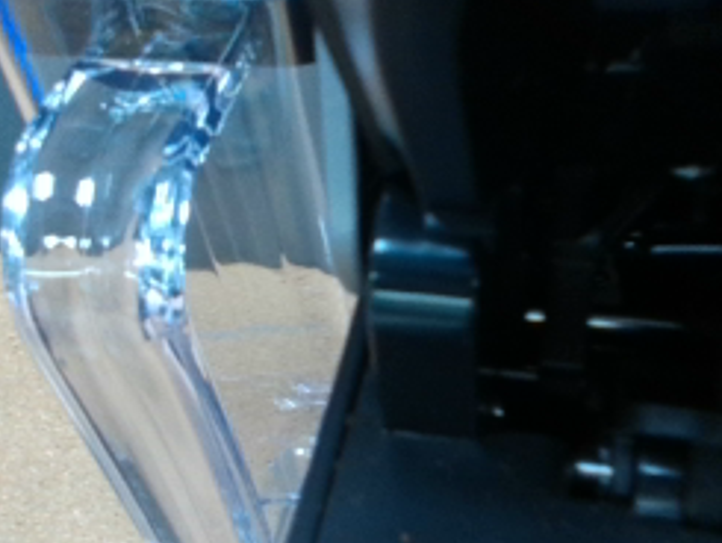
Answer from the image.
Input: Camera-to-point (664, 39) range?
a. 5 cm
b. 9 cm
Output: b
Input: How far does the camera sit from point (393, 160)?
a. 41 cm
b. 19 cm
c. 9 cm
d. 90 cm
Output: c
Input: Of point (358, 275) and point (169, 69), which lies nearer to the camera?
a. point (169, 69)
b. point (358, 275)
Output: b
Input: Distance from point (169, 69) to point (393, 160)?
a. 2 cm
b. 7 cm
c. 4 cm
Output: b
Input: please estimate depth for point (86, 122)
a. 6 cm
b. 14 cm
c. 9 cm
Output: b
